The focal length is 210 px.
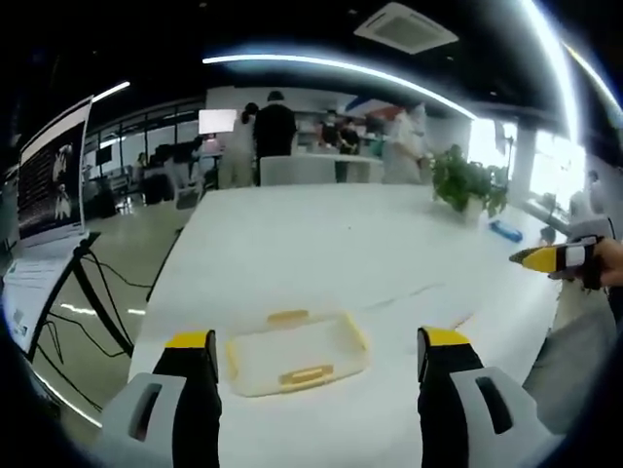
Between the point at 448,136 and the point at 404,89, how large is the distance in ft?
5.473

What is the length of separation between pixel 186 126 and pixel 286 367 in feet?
16.394

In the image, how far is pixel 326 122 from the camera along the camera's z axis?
422.5cm

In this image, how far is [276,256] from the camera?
0.502 metres

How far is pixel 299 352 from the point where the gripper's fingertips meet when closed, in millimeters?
180

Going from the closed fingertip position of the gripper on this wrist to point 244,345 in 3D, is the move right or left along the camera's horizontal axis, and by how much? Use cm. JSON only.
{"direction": "left", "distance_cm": 10.6}

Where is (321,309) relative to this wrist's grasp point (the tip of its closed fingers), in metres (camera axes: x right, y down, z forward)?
(0.010, 0.077, 0.219)

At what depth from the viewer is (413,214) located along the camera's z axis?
2.648 ft

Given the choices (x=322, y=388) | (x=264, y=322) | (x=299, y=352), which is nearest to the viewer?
(x=322, y=388)

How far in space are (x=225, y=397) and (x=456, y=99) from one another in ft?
18.024

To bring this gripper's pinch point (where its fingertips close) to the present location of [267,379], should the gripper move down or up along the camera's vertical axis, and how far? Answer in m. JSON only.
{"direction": "down", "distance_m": 0.135}

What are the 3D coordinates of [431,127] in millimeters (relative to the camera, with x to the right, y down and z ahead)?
(2971, -2829, 4243)

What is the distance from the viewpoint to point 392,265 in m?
0.470

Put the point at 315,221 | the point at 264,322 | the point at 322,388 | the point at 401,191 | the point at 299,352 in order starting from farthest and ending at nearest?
the point at 401,191
the point at 315,221
the point at 264,322
the point at 299,352
the point at 322,388

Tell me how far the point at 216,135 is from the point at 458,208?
9.621 feet

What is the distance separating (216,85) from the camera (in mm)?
3141

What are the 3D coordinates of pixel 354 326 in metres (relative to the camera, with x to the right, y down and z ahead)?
(0.060, 0.144, 0.307)

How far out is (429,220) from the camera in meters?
0.755

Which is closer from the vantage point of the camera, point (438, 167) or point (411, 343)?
point (411, 343)

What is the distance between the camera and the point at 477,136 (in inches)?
133.41

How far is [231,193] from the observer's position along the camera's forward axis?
99.1 cm

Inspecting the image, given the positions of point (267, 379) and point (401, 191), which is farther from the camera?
point (401, 191)

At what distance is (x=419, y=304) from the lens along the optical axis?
13.57 inches

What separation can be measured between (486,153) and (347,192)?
4.673m

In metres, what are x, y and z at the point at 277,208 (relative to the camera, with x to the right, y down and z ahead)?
(-0.160, -0.112, 0.820)

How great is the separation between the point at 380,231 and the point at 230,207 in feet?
2.010

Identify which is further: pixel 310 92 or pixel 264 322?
pixel 310 92
